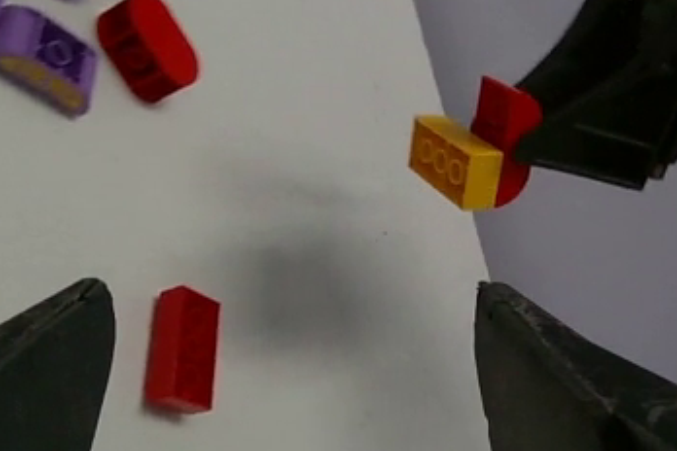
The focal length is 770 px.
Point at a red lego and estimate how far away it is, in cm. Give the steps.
Pixel: (183, 321)
Opposite edges: (176, 410), (190, 291)
Apparent size = √((190 − 176)² + (410 − 291)²) = 120 px
True size ≈ 6.6 cm
Depth = focal length × true size / apparent size = 770 × 6.6 / 120 = 42.4 cm
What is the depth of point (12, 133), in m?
0.388
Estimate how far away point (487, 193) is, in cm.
40.2
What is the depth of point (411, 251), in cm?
73.0
